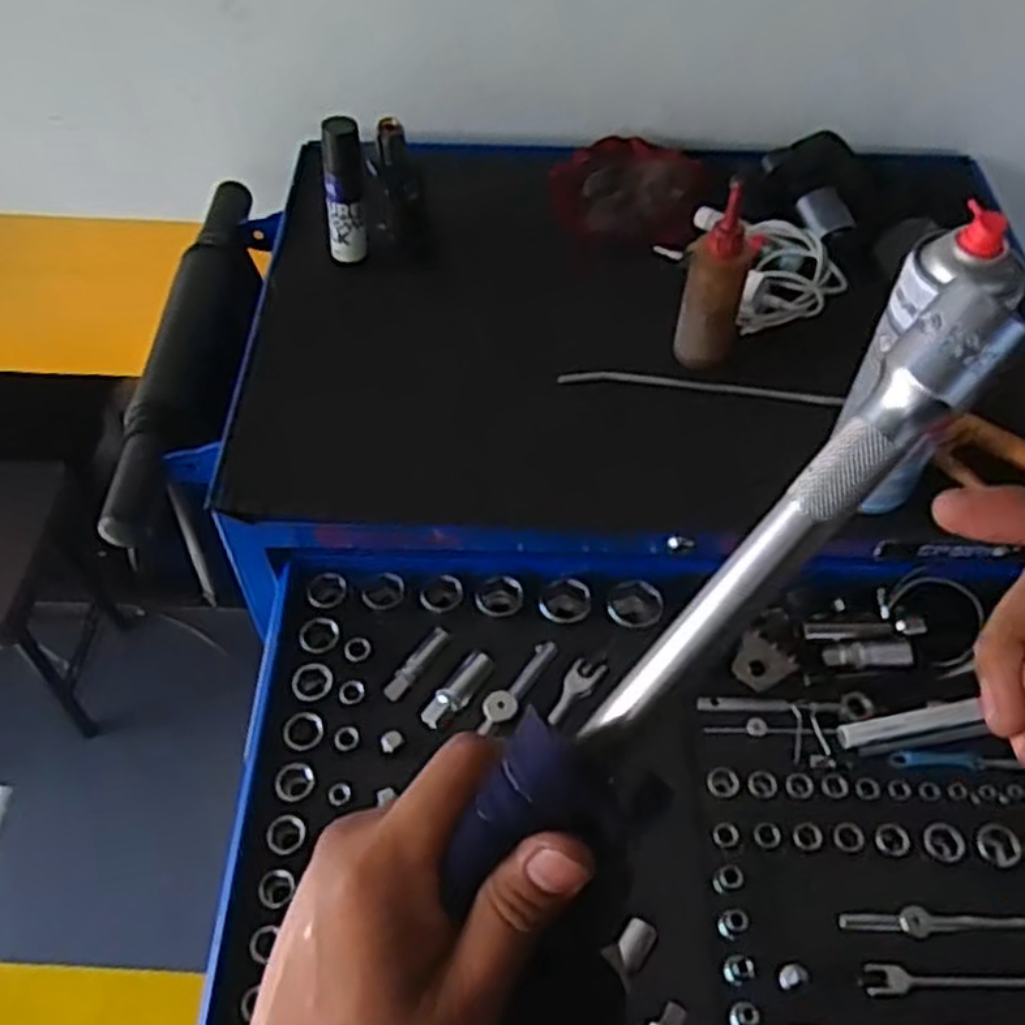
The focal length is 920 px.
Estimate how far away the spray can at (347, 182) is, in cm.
75.6
